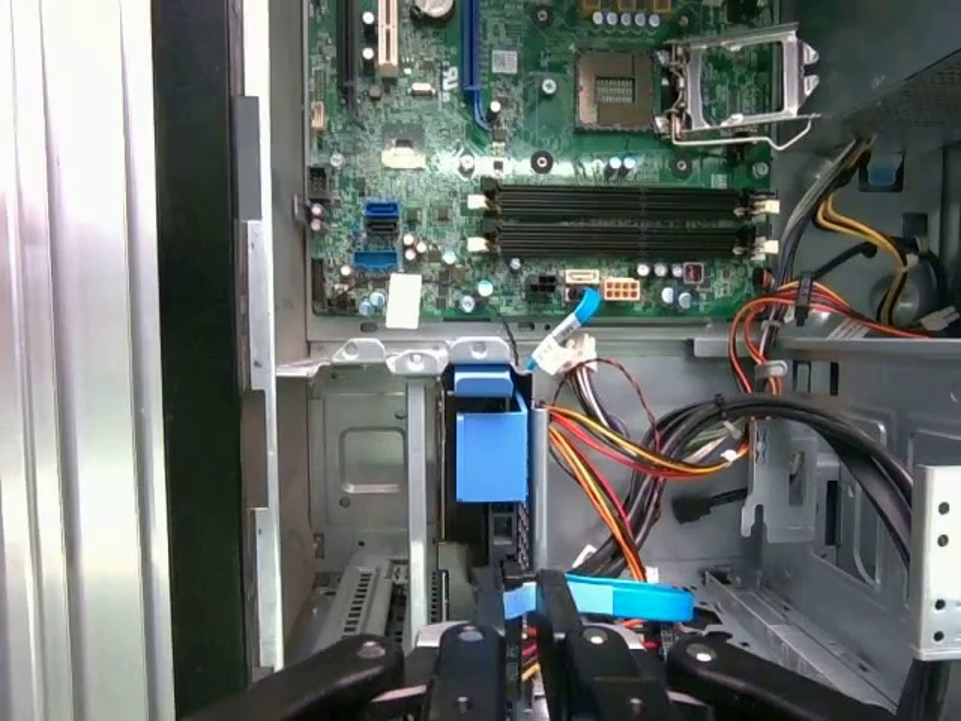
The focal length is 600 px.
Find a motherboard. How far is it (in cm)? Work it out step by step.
Position in the image: (491, 153)
Opposite edges: (308, 159), (769, 159)
Size in the image = 769 - 308 = 461 px
True size ≈ 24.3 cm
Depth = focal length × true size / size in the image = 600 × 24.3 / 461 = 31.6 cm
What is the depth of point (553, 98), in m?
0.308
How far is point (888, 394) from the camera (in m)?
0.237
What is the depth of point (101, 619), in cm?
32.5
